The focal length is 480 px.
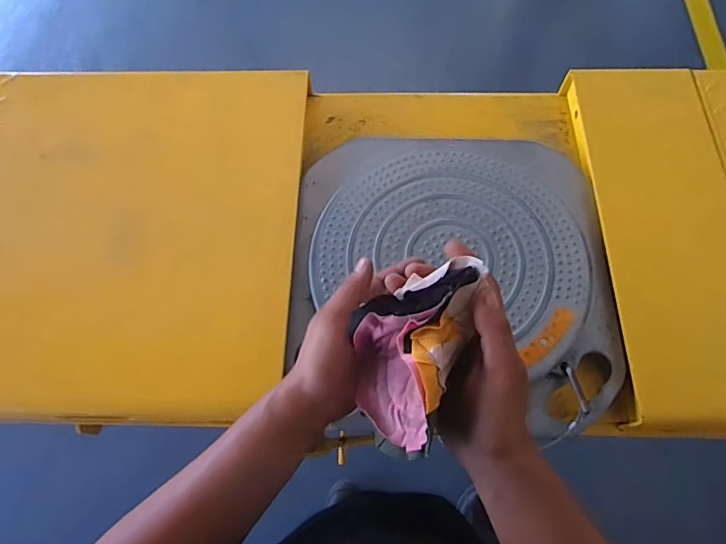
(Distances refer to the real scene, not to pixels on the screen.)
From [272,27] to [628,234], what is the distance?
2.476 meters

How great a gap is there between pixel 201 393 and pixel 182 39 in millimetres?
2388

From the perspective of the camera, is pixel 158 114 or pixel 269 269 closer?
pixel 269 269

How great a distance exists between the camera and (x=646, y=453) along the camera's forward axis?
1417 millimetres

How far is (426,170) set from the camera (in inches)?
24.98

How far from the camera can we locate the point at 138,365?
0.559 m

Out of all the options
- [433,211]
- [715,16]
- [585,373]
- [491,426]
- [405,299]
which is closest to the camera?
[491,426]

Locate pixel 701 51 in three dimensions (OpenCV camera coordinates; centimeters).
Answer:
(146.9, -95.8, 208.6)

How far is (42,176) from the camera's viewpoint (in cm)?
61.9

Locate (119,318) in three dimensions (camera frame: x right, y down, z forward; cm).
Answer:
(-28.4, 5.4, 56.3)

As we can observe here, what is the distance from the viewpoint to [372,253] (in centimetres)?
59.2

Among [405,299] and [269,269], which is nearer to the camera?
[405,299]

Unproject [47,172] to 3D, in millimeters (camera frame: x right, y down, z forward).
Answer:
(-407, -128, 621)

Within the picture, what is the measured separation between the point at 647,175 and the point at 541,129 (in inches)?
6.30

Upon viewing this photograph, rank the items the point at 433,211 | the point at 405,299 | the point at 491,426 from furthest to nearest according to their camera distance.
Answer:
the point at 433,211 → the point at 405,299 → the point at 491,426

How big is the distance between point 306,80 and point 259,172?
17.0 cm

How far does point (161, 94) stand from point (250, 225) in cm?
25.7

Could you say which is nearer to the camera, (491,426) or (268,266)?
(491,426)

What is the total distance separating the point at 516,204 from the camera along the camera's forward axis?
1.993ft

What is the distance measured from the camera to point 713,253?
0.601m

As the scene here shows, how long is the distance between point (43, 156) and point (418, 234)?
0.504m

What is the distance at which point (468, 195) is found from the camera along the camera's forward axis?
2.024ft

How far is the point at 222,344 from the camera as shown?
58.1 centimetres
